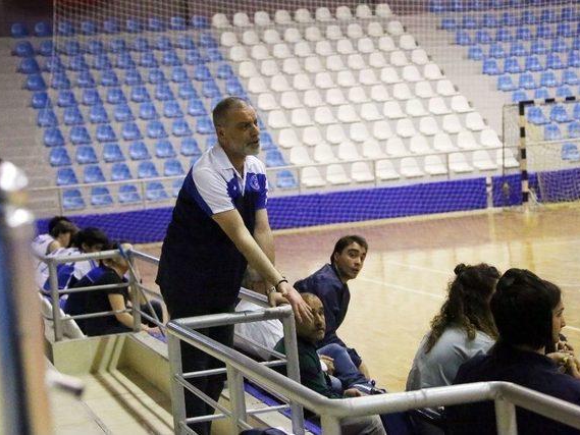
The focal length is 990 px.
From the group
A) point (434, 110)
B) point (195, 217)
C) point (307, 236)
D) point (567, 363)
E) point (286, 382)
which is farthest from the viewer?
point (434, 110)

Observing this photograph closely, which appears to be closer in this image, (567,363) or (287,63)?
(567,363)

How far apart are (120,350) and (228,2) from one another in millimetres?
14279

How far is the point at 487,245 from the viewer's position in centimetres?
1202

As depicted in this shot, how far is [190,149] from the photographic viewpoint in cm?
1669

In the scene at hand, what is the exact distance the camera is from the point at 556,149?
55.5ft

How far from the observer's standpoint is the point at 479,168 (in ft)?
56.4

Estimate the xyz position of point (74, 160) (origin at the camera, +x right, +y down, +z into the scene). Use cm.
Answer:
(-351, -93, 1610)

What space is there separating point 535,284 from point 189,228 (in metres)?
1.38

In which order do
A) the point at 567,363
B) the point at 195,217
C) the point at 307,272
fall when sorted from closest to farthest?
1. the point at 567,363
2. the point at 195,217
3. the point at 307,272

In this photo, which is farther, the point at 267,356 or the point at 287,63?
the point at 287,63

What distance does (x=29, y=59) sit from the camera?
1733 cm

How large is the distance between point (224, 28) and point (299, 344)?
15.3m

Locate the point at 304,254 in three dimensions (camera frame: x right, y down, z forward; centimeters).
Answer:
(18, 46, 1242)

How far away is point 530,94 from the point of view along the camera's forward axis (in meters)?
18.4

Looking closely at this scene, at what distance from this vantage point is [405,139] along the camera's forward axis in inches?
701

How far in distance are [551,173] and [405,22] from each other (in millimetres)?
4922

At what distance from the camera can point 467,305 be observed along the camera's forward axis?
3539mm

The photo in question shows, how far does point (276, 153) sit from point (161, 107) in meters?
2.21

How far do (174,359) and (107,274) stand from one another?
272cm

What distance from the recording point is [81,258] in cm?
565

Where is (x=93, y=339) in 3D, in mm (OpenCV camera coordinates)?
(-1186, 737, 5957)

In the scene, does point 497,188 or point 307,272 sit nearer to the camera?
point 307,272
